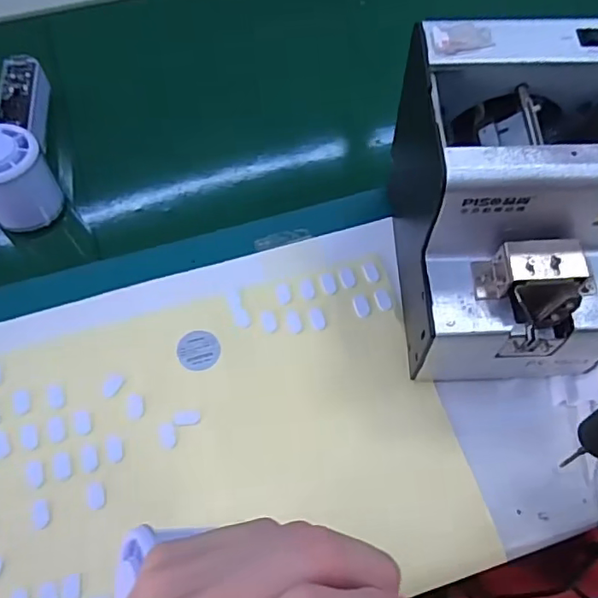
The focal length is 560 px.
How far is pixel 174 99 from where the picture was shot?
76.0 centimetres

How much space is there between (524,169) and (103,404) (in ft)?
0.974

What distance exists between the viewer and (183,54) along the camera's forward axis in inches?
30.09

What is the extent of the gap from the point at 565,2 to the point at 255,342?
6.880 ft

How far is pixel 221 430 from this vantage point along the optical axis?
0.370 m

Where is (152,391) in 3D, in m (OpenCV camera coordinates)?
(-0.100, 0.064, 0.382)

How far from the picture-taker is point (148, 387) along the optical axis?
0.383m

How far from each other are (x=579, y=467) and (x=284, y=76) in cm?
67.7

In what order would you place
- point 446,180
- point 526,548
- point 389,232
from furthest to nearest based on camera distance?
1. point 389,232
2. point 526,548
3. point 446,180

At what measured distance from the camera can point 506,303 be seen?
0.325 m

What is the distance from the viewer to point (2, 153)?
426 mm

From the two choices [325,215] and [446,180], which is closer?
[446,180]

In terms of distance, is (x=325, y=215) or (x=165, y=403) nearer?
(x=165, y=403)

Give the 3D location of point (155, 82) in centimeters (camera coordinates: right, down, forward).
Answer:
(-17.9, -26.8, 74.6)

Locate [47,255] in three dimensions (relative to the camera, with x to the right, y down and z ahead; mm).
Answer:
(-215, -35, 499)

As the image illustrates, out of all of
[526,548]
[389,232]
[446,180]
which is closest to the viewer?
[446,180]

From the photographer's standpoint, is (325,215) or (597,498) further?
(325,215)

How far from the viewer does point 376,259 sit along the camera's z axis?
1.417ft

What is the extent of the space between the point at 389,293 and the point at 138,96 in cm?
48.1

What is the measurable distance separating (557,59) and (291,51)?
0.576 m

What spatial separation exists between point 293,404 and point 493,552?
16.1 cm

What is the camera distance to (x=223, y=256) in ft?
1.444

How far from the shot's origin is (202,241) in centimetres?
44.5
